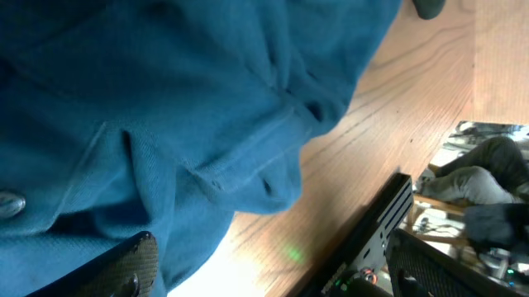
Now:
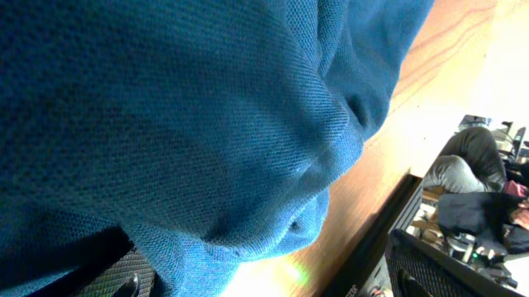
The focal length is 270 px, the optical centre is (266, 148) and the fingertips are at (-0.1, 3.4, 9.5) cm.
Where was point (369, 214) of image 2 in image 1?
[358, 205]
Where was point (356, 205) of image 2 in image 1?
[342, 195]
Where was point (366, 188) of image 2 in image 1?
[351, 182]
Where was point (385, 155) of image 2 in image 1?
[368, 154]
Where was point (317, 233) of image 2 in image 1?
[293, 201]
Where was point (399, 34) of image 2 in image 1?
[356, 56]
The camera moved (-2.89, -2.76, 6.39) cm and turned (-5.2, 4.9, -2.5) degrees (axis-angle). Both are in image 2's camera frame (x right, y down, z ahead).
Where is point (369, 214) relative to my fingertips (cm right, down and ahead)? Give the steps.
Same point in image 1: (358, 205)
Lens distortion: small
Corrected for the turn = (358, 205) rotated by (5.2, -4.9, 2.5) degrees = (330, 182)
Disparity in x = 330 - 369 = -39 px
Pixels from centre = 330 - 266 = 64 px
Depth = (focal length × move right - pixels from centre × move ahead) / disparity = (270 × (-2.89) - 64 × 6.39) / (-39) = (-780.3 - 408.96) / (-39) = -1189.26 / (-39) = 30.5 cm
Right of the camera = (x - centre x) × depth / focal length = (369 - 266) × 30.5 / 270 = 11.6 cm
Down from the camera = (y - centre y) × depth / focal length = (214 - 148) × 30.5 / 270 = 7.5 cm
From the fingertips = (right, down, depth) - fingertips = (11.6, 7.5, 30.5) - (-0.1, 3.4, 9.5) = (11.7, 4.1, 21.0) cm
Would the fingertips close on that exact spot? no
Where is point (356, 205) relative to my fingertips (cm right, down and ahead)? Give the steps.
Same point in image 1: (342, 195)
Lens distortion: small
Corrected for the turn = (342, 195) rotated by (5.2, -4.9, 2.5) degrees = (315, 172)
Disparity in x = 315 - 356 = -41 px
Pixels from centre = 315 - 266 = 49 px
Depth = (focal length × move right - pixels from centre × move ahead) / disparity = (270 × (-2.89) - 49 × 6.39) / (-41) = (-780.3 - 313.11) / (-41) = -1093.41 / (-41) = 26.7 cm
Right of the camera = (x - centre x) × depth / focal length = (356 - 266) × 26.7 / 270 = 8.9 cm
Down from the camera = (y - centre y) × depth / focal length = (205 - 148) × 26.7 / 270 = 5.6 cm
From the fingertips = (right, down, depth) - fingertips = (8.9, 5.6, 26.7) - (-0.1, 3.4, 9.5) = (9.0, 2.2, 17.2) cm
Would the fingertips close on that exact spot? no
